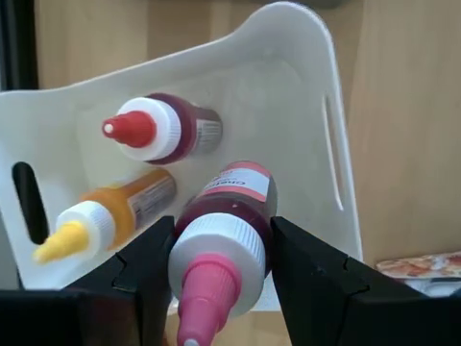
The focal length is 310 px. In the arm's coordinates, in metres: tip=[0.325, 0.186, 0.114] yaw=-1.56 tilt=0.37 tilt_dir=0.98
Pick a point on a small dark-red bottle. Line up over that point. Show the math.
Small dark-red bottle: at (231, 196)
Spot straight below the gripper: (219, 230)
Offset right in the picture ≈ 0.005 m
Offset up in the picture ≈ 0.014 m
Picture right, in the arm's axes = (cos(yaw), sin(yaw)) = (cos(-1.56), sin(-1.56)) = (0.011, -1.000)
Picture up, in the arm's axes = (-sin(yaw), cos(yaw)) = (1.000, 0.011)
Move = offset right × picture right + offset up × picture up = 0.005 × (0.011, -1.000) + 0.014 × (1.000, 0.011) = (0.014, -0.005) m
New position = tip + move = (0.325, 0.186) + (0.014, -0.005) = (0.339, 0.181) m
Length of the move = √(0.014² + (-0.005)²) = 0.015 m
Lined up before the move (within 0.02 m)? 0.015 < 0.02, so yes
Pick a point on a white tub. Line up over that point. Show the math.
White tub: at (303, 86)
Spot straight below the gripper: (219, 230)
Offset right in the picture ≈ 0.029 m
Offset up in the picture ≈ 0.063 m
Picture right, in the arm's axes = (cos(yaw), sin(yaw)) = (cos(-1.56), sin(-1.56)) = (0.011, -1.000)
Picture up, in the arm's axes = (-sin(yaw), cos(yaw)) = (1.000, 0.011)
Move = offset right × picture right + offset up × picture up = 0.029 × (0.011, -1.000) + 0.063 × (1.000, 0.011) = (0.063, -0.028) m
New position = tip + move = (0.325, 0.186) + (0.063, -0.028) = (0.388, 0.158) m
Length of the move = √(0.063² + (-0.028)²) = 0.069 m
Lined up before the move (within 0.02 m)? 0.069 ≥ 0.02, so no
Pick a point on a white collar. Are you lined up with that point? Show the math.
White collar: at (216, 252)
Spot straight below the gripper: (219, 230)
Offset right in the picture ≈ 0.005 m
Offset up in the picture ≈ 0.003 m
Picture right, in the arm's axes = (cos(yaw), sin(yaw)) = (cos(-1.56), sin(-1.56)) = (0.011, -1.000)
Picture up, in the arm's axes = (-sin(yaw), cos(yaw)) = (1.000, 0.011)
Move = offset right × picture right + offset up × picture up = 0.005 × (0.011, -1.000) + 0.003 × (1.000, 0.011) = (0.003, -0.005) m
New position = tip + move = (0.325, 0.186) + (0.003, -0.005) = (0.328, 0.181) m
Length of the move = √(0.003² + (-0.005)²) = 0.006 m
Lined up (within 0.02 m)? 0.006 < 0.02, so yes
